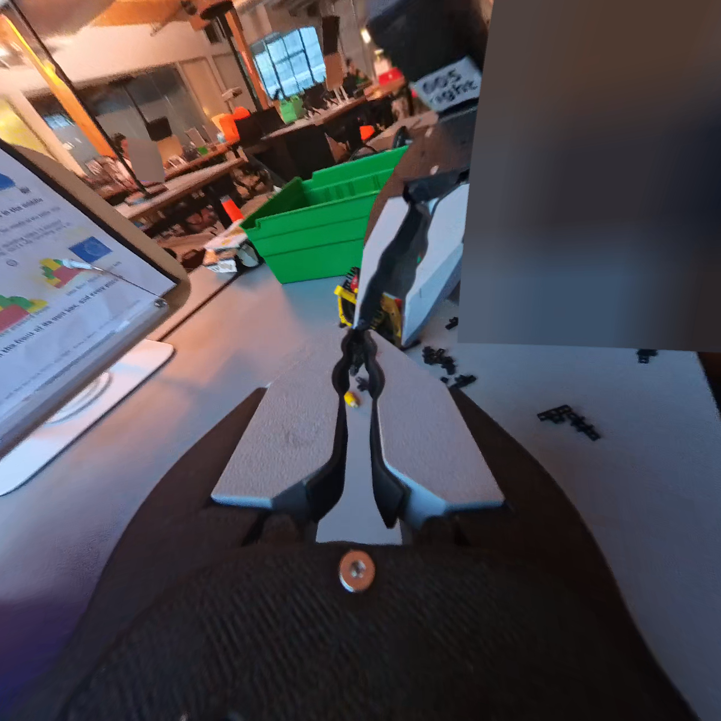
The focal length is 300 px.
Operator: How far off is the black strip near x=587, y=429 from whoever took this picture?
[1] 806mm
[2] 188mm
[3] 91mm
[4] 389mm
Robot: [2]
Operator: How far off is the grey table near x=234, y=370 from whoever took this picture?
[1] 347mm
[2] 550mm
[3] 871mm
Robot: [1]
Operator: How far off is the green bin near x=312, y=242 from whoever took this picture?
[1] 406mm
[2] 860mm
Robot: [1]
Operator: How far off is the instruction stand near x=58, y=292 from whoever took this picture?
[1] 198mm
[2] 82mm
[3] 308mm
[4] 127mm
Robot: [3]
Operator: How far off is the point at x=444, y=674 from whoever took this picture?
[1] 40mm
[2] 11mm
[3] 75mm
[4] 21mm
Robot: [1]
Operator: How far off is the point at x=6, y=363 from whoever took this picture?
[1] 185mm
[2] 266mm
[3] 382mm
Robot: [2]
